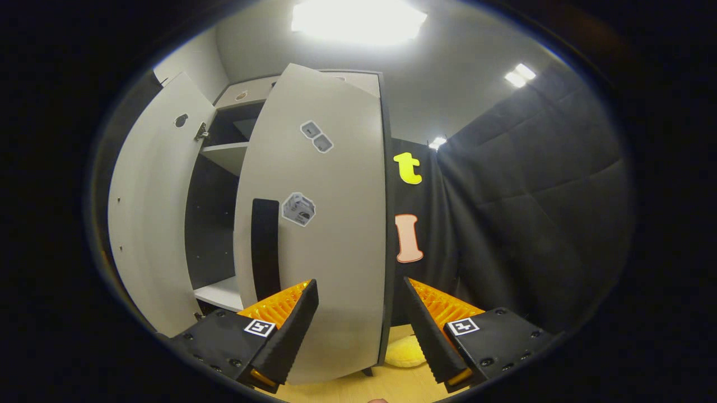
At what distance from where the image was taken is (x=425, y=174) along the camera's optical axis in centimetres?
110.0

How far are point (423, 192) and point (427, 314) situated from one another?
1.037 m

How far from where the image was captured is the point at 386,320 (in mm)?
287

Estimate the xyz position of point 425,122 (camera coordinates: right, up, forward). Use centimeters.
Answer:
(59.3, 83.7, 135.4)

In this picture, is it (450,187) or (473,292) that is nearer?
(473,292)

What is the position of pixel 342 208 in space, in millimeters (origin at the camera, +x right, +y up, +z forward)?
(-27, -5, 291)

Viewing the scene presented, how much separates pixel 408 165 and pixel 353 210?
0.908 meters

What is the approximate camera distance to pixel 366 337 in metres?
0.266

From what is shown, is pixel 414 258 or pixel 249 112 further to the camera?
pixel 414 258

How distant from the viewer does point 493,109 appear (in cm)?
63.3

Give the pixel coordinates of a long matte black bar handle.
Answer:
(265,246)

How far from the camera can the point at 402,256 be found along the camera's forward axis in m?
0.886

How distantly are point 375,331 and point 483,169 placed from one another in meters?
0.947

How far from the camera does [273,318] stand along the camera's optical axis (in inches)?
3.05

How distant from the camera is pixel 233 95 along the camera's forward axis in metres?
0.356

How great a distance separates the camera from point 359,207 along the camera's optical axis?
0.303 meters

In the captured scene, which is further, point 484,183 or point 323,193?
point 484,183

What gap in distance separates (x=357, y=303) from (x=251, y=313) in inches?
9.49
